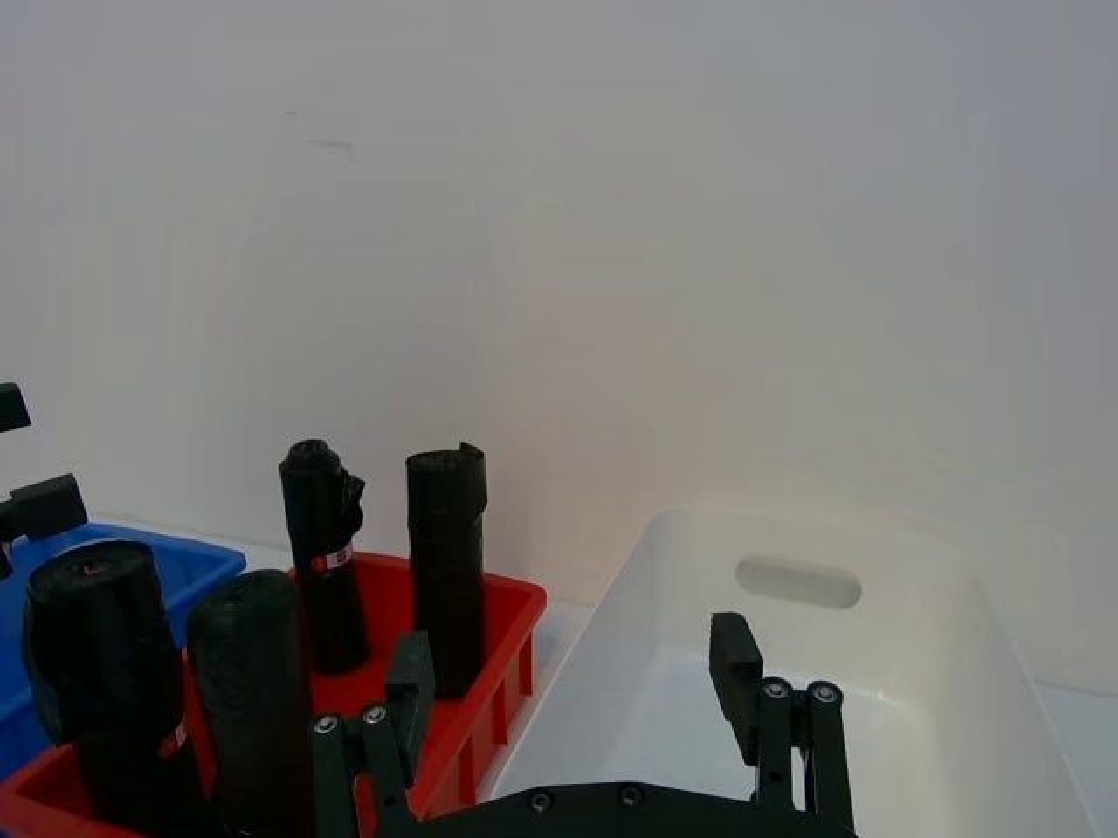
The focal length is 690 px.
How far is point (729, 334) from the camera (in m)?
0.457
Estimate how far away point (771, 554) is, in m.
0.457
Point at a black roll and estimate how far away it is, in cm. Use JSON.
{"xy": [448, 498], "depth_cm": 40.4}
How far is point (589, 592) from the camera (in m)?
0.556
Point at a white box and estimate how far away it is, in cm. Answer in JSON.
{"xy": [952, 755], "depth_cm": 37.4}
